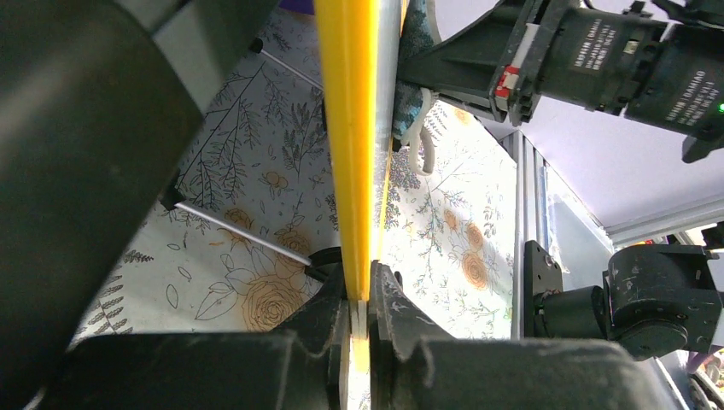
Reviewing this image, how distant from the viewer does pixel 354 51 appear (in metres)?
0.045

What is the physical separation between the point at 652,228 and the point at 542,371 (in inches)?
28.53

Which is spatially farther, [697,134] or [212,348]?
[697,134]

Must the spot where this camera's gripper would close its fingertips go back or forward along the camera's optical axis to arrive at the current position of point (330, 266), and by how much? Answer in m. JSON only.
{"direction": "forward", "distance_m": 0.100}

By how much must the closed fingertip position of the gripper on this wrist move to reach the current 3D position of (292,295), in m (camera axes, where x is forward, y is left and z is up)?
(0.082, 0.043, -0.036)

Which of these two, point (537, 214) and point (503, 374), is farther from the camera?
point (537, 214)

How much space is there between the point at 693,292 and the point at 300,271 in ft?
0.993

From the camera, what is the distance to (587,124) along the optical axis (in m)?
0.537

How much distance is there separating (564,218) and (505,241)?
19.2 cm

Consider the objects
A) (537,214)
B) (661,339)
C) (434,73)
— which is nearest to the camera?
(434,73)

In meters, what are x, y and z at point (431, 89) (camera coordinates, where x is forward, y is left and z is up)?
(0.273, -0.050, 0.089)

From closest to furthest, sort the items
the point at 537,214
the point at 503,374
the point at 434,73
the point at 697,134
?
the point at 503,374, the point at 697,134, the point at 434,73, the point at 537,214

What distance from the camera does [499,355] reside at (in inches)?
1.27

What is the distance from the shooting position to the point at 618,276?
32.7cm

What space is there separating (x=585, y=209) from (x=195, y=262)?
2.049 ft

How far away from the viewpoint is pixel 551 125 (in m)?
0.552

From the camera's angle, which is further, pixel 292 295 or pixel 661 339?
pixel 661 339

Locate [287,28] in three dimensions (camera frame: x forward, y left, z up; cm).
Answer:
(31.7, 6.7, 15.7)

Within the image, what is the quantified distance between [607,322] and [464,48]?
0.277 m

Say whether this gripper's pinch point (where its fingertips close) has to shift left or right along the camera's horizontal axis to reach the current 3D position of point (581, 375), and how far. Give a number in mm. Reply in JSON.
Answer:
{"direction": "right", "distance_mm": 21}

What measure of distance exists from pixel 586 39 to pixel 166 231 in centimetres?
26.4

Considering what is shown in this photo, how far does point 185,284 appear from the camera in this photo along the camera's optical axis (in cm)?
19.5

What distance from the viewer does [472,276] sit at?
355mm

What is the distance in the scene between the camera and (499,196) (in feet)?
1.470

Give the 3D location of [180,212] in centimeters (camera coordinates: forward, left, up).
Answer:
(20.6, 10.4, -0.2)

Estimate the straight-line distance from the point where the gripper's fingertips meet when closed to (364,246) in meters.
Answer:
0.071

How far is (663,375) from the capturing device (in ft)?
1.765
